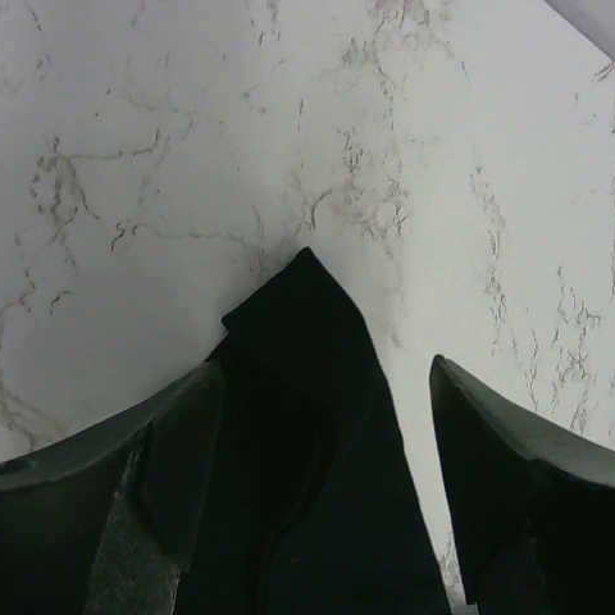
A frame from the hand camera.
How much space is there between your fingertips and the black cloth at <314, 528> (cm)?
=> 6.8
